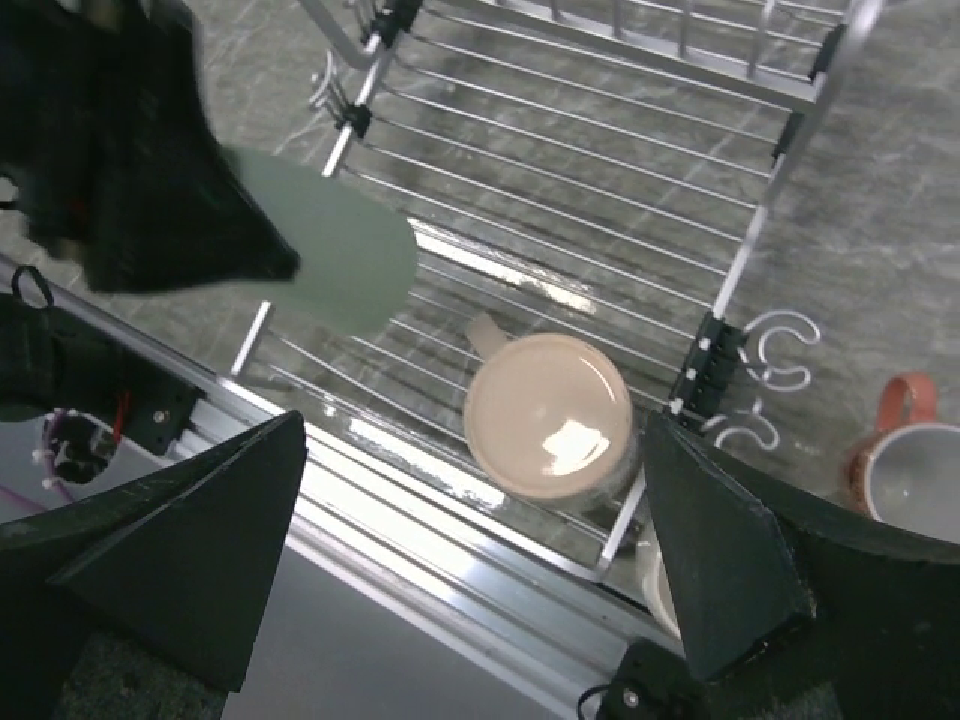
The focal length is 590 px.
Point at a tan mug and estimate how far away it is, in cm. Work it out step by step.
Location: (548, 408)
Endpoints: (548, 505), (555, 334)
Apparent size = √((555 − 548)² + (505 − 334)²) = 171 px
Real size ≈ 7.6 cm
Distance = focal length × real size ÷ apparent size = 590 × 7.6 ÷ 171 = 26.2 cm
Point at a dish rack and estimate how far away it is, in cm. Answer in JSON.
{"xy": [585, 158], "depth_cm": 46.2}
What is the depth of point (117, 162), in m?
0.189
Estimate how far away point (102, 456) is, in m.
0.534
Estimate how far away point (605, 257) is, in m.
0.448
